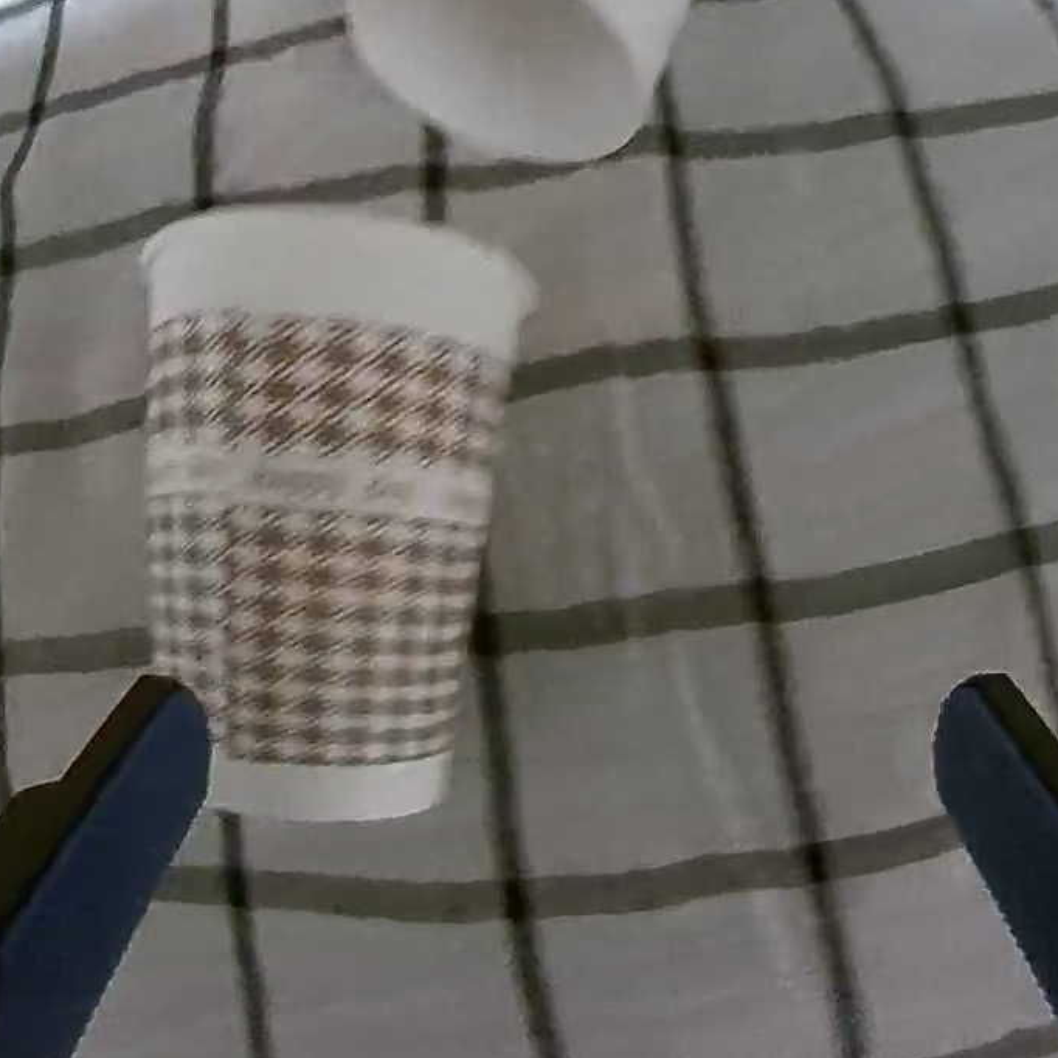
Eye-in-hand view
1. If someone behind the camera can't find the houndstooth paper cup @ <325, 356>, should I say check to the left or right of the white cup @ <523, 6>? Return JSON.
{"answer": "left"}
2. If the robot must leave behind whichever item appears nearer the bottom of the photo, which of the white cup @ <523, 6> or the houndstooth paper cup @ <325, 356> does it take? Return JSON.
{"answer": "the white cup"}
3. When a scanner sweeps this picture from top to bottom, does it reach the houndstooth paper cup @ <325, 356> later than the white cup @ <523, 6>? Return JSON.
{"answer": "yes"}
